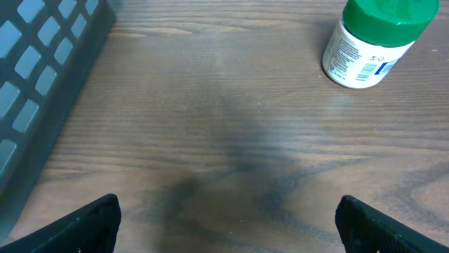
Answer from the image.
How distant is the bottle seen at <381, 27> from the gripper fingertips? Answer in inches. Leave out the unit.
=> 7.4
